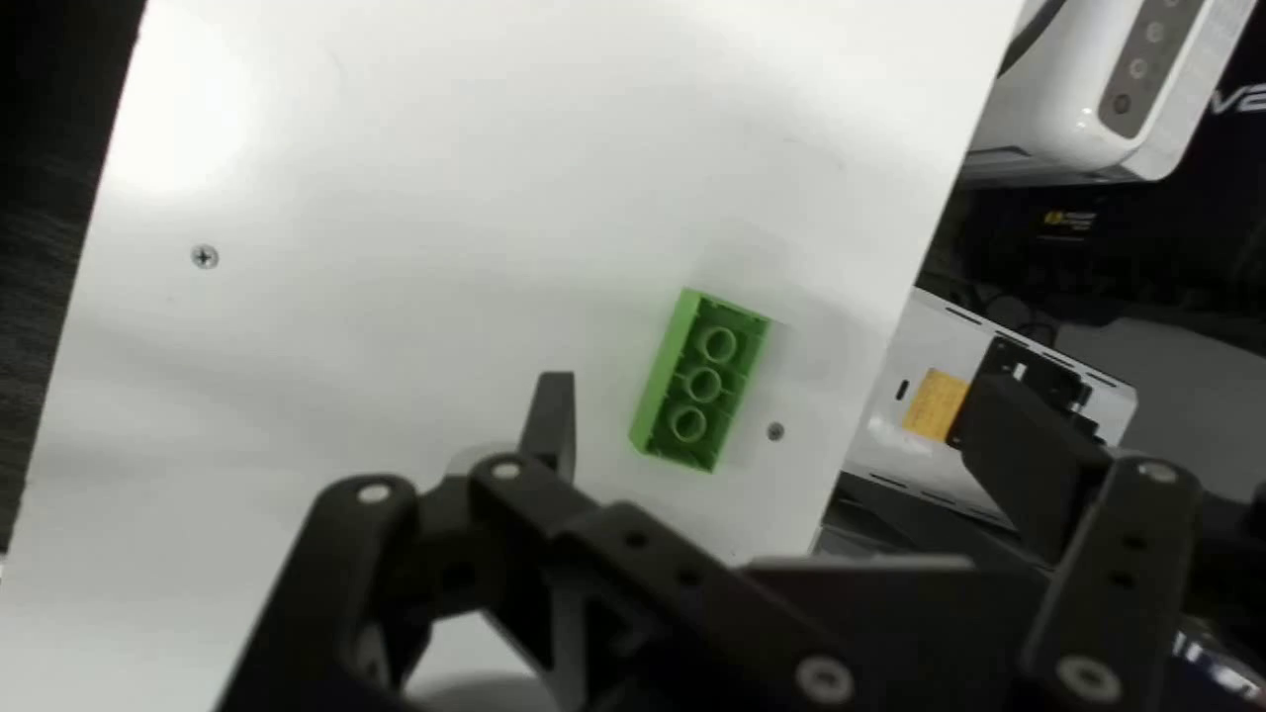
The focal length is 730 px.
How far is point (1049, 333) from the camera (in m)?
1.235
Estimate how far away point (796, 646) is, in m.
0.071
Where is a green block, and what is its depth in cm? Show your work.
Position in the image: (714, 339)
Edges: (668, 459), (728, 302)
Size in pixels = sqrt((728 - 668)**2 + (459 - 302)**2) = 168 px
True size ~ 6.5 cm
Depth = focal length * true size / size in pixels = 730 * 6.5 / 168 = 28.2 cm
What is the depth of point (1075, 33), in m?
0.725
